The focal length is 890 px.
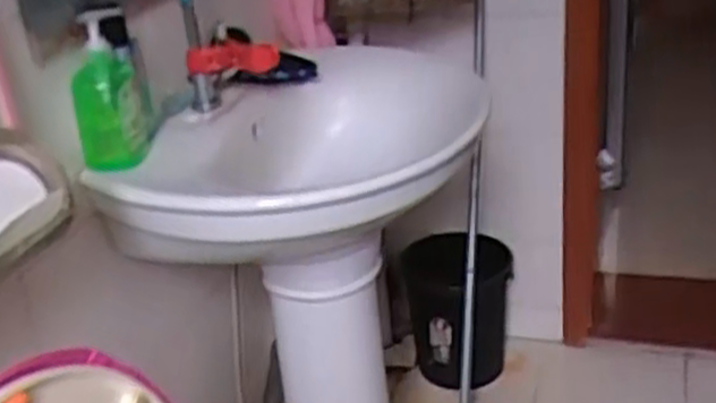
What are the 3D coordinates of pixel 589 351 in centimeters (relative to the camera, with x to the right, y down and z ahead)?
(49.8, 32.3, 190.7)

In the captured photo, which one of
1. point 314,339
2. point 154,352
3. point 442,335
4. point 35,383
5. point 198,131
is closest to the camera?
point 35,383

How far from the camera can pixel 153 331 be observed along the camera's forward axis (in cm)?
132.9

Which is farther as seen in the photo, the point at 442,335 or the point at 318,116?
the point at 442,335

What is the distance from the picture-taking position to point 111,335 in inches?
52.68

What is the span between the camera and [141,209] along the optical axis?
0.94 metres

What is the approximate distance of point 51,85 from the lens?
93.2 centimetres

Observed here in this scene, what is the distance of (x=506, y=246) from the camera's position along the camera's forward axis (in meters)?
1.87

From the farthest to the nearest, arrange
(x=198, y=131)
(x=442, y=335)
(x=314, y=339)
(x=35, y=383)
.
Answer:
(x=442, y=335) → (x=314, y=339) → (x=198, y=131) → (x=35, y=383)

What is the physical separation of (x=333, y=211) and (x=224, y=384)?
1.972 feet

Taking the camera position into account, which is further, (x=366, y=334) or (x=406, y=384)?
(x=406, y=384)

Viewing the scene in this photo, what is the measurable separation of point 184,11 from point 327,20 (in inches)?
15.98

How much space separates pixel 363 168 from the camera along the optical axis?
1.36 m

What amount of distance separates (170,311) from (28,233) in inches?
22.35

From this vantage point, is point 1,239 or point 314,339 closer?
point 1,239

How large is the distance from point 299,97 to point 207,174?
276 mm

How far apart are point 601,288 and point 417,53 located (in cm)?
122.6

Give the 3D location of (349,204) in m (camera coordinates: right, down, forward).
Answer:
(-0.009, 0.003, 0.921)

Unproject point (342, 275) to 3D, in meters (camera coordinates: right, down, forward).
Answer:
(-0.020, 0.096, 1.150)

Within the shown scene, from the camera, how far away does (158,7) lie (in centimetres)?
106.6

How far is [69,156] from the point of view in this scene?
3.222 feet

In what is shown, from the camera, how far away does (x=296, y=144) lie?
4.312 feet

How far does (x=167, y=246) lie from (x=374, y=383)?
0.48 m
